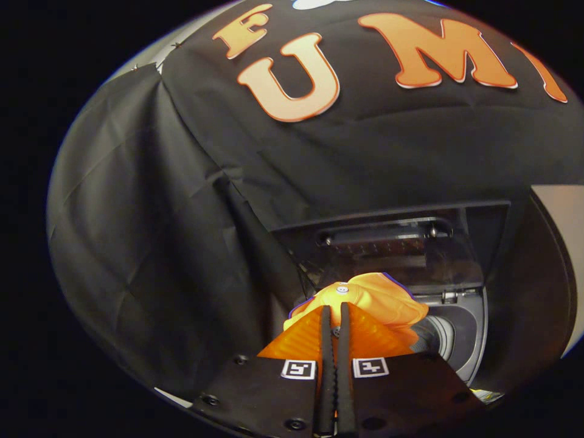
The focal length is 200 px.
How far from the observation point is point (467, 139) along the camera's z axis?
1.093 ft

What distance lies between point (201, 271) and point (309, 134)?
67.4cm

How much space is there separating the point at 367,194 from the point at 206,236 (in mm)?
627

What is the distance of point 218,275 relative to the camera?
70.3 cm

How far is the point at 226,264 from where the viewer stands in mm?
730

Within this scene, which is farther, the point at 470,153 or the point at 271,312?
the point at 271,312

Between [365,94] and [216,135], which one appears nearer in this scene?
[365,94]

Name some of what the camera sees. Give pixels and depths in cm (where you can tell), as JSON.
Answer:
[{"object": "washing machine", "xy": [469, 328]}, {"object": "drum", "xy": [442, 334], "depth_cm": 24.8}]

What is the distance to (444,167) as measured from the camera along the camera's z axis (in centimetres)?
43.8

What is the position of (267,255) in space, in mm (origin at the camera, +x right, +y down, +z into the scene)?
(-117, 187, 881)

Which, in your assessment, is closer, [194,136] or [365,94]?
[365,94]

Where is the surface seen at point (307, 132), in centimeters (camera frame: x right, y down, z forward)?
(3.7, -32.2, 58.3)

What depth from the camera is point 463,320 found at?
0.224 m

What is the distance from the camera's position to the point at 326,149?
602 mm

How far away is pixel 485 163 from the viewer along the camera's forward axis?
0.340 meters

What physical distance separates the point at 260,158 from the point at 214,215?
312mm

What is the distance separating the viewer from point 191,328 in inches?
22.20

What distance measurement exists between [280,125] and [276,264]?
0.684 meters
